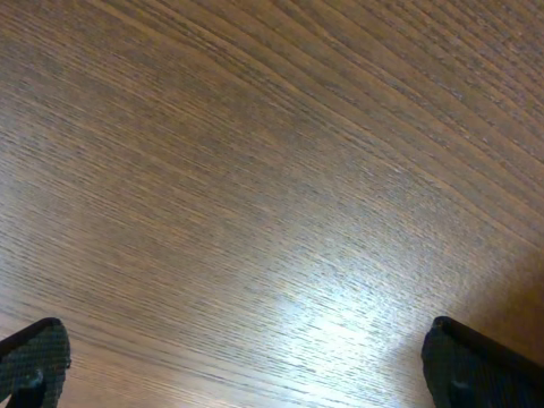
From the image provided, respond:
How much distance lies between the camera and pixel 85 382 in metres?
0.212

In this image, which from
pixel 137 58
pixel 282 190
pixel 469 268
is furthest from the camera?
pixel 469 268

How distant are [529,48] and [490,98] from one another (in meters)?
0.022

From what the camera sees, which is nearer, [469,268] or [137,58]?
[137,58]

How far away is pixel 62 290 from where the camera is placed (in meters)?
0.181

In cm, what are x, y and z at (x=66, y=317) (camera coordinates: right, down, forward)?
(-10.9, 6.1, 18.9)

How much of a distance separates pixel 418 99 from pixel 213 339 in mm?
160

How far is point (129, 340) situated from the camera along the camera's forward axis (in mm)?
200

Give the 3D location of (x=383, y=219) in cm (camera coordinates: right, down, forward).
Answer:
(5.3, 0.7, 17.9)

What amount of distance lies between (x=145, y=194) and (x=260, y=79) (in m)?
0.070

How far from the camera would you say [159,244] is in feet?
0.570

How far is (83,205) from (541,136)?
20.6 cm

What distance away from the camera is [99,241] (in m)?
0.170

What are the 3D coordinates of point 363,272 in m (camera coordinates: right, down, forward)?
(0.047, 0.036, 0.193)

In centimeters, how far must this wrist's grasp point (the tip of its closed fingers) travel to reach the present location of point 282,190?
8.3

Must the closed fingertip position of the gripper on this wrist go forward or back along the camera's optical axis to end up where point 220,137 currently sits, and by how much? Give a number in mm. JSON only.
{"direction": "forward", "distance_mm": 58}

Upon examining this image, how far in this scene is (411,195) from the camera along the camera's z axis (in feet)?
0.573

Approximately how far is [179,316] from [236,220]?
0.067 m

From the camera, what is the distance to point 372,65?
146mm

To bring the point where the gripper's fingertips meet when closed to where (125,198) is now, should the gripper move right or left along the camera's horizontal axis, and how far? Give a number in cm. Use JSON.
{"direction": "left", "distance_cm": 6.0}

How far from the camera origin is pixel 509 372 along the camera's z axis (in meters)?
0.068

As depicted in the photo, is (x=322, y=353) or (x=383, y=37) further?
(x=322, y=353)

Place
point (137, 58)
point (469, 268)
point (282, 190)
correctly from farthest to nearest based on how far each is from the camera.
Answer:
point (469, 268), point (282, 190), point (137, 58)

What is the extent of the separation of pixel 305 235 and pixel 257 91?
0.235ft

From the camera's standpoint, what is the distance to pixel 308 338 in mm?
211

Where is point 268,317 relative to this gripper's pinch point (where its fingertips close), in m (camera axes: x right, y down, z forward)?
(0.004, 0.028, 0.106)

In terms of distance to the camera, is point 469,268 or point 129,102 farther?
point 469,268
